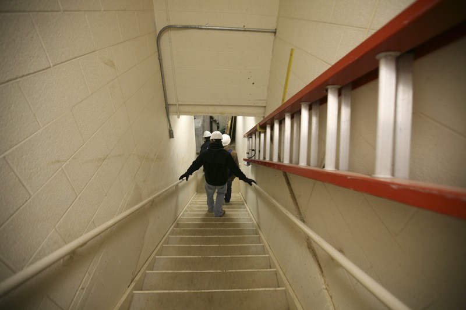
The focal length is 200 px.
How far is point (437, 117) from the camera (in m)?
0.70
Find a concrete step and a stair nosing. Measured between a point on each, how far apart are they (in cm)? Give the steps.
Concrete step: at (209, 280), depth ~ 163.5 cm
Stair nosing: at (211, 291), depth ~ 148.7 cm
Offset in the image plane ~ 2.8 cm
Depth offset = 163.5 - 148.7 = 14.8 cm
Distance = sqrt(offset in the image plane**2 + depth offset**2) = sqrt(2.8**2 + 14.8**2) = 15.1 cm
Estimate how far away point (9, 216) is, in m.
0.77
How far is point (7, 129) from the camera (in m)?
0.77
